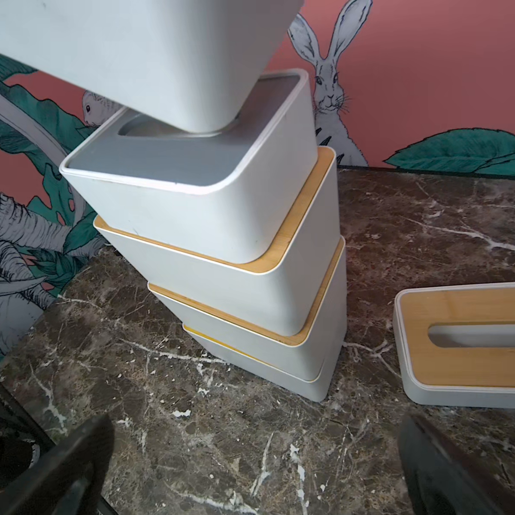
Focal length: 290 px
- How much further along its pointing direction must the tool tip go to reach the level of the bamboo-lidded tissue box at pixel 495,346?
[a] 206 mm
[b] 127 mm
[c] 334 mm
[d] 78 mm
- a
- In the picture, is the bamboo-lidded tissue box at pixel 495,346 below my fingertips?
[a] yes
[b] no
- b
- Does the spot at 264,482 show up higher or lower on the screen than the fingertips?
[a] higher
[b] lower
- b
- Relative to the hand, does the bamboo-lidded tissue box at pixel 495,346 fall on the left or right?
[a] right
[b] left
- a
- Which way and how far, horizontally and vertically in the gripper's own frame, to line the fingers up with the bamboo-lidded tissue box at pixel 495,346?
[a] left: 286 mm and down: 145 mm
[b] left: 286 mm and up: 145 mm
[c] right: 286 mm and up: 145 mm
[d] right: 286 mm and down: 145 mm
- d
